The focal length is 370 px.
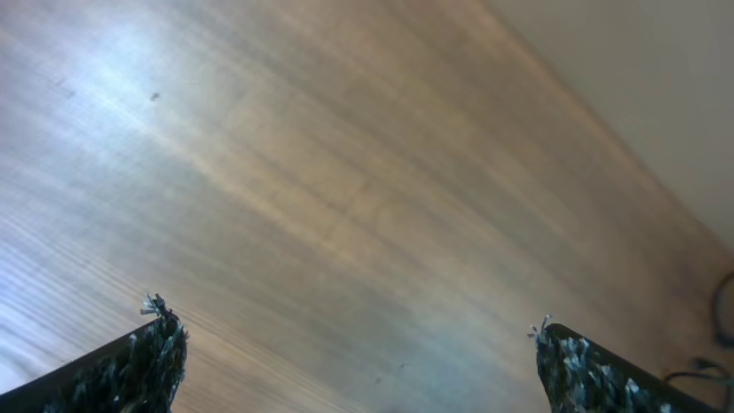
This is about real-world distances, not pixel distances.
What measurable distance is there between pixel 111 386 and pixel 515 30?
563 millimetres

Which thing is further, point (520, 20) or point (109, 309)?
point (520, 20)

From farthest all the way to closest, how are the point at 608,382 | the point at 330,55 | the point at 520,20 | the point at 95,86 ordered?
the point at 520,20 → the point at 330,55 → the point at 95,86 → the point at 608,382

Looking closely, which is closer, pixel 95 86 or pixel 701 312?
pixel 95 86

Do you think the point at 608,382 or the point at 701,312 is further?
the point at 701,312

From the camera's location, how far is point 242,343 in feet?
1.314

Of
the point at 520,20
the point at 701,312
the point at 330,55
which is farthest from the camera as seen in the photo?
the point at 701,312

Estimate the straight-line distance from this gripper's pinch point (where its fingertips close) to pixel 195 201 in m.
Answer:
0.341

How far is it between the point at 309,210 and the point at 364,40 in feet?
0.689

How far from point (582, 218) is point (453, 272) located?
0.746 feet

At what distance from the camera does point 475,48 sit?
485 millimetres

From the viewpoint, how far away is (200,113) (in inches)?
15.08

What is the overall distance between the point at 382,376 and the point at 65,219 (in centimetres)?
37.5

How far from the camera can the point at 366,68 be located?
0.439 metres

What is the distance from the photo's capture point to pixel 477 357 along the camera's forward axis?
494 mm

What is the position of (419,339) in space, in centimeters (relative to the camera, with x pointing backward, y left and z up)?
(-46.7, -6.4, -16.5)

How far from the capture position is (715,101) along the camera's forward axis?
42.6 centimetres

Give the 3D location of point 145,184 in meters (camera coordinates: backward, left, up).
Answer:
(-0.368, 0.222, 0.023)

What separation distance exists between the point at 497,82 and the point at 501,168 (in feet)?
0.378

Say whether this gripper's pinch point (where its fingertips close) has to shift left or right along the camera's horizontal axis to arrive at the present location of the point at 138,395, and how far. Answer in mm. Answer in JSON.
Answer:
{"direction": "left", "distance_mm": 49}

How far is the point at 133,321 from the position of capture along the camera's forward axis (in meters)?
0.367

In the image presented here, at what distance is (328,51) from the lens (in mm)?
425

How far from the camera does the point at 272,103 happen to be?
1.331ft

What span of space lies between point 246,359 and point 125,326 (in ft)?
0.405

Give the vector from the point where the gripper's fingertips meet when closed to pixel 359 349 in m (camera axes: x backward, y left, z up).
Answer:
(-0.347, 0.009, -0.135)

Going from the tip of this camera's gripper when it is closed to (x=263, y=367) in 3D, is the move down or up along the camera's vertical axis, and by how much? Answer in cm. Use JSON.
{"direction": "down", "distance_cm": 14.2}

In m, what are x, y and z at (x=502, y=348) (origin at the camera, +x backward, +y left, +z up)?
(-0.507, -0.185, -0.193)
